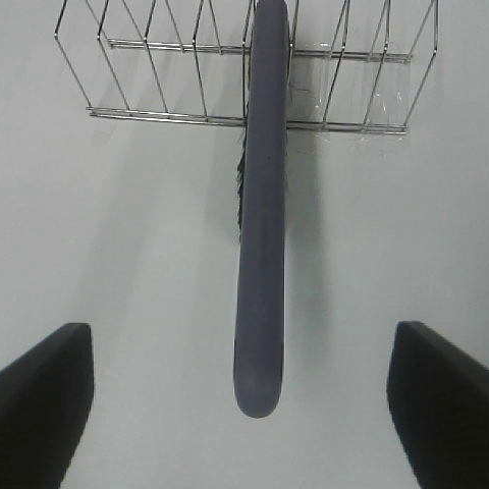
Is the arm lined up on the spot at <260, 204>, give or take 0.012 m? No.
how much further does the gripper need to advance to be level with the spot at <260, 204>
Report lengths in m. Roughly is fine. Something like 0.19 m.
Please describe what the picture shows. A long, dark grey object with a rounded end lies on a pale surface and extends over a silver wire rack, with two dark gripper fingers visible at the lower left and right.
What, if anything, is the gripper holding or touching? Nothing; it appears empty.
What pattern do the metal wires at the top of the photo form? The thin, shiny wires form an open grid of slanted bars crossed by horizontal ones.
